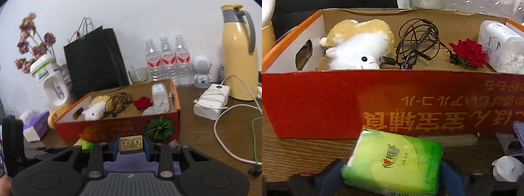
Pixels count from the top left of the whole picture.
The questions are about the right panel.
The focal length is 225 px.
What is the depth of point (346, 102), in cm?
16.5
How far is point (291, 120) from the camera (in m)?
0.175
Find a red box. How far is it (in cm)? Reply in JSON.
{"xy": [340, 105], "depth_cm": 16.6}
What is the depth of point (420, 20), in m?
0.313
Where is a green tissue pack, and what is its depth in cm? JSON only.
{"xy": [394, 166], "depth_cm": 14.0}
